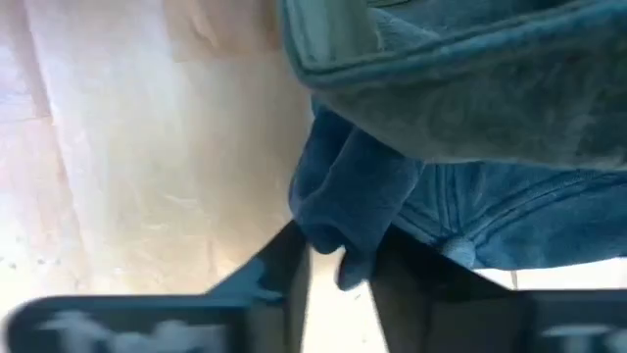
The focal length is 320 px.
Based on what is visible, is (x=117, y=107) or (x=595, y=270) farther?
(x=595, y=270)

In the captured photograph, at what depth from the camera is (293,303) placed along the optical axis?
0.060 meters

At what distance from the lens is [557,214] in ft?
0.392

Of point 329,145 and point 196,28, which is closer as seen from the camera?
point 329,145

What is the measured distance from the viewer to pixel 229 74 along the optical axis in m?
0.122

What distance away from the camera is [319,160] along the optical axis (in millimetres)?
91

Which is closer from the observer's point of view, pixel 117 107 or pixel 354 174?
pixel 354 174

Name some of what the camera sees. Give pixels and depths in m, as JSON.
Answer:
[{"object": "blue hat", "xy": [459, 210], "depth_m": 0.112}]

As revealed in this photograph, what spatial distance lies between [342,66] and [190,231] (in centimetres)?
8.7

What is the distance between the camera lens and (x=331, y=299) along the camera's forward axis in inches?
5.25

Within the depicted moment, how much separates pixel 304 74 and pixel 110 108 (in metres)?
0.082

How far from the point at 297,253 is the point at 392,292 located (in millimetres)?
26

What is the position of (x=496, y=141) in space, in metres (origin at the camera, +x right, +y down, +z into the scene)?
(0.042, -0.008, 0.073)

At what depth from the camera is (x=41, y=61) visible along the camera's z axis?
109mm

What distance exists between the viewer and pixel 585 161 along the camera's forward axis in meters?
0.076

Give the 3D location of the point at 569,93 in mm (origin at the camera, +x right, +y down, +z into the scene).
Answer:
(53, -17, 65)

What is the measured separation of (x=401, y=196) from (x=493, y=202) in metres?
0.058

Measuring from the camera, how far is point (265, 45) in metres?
0.125
